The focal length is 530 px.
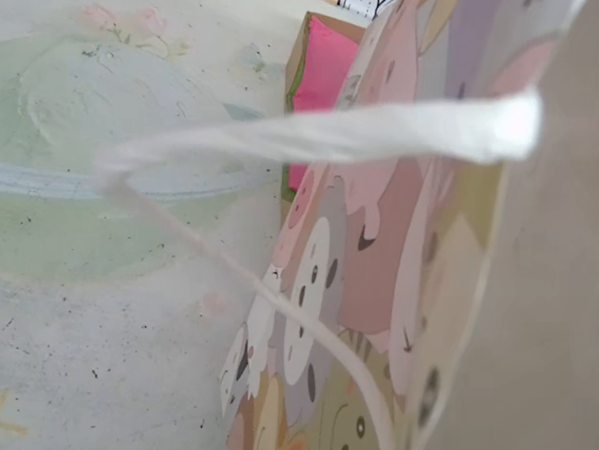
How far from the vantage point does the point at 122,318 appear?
0.330 m

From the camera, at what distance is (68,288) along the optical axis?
0.331 m

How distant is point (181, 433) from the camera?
1.006 ft

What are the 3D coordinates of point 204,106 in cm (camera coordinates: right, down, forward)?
(-7.0, -8.8, 43.7)

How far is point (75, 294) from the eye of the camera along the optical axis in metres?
0.330

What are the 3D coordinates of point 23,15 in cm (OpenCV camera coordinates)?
(-19.5, -14.4, 42.9)

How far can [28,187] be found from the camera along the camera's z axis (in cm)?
35.7

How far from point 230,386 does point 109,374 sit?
6.2 centimetres

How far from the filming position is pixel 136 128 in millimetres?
405

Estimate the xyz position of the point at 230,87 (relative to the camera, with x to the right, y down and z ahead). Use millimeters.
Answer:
(-53, -108, 459)

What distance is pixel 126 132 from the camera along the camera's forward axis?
0.401 meters

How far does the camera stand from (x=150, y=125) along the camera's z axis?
41.1cm

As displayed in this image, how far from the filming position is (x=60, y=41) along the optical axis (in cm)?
42.7
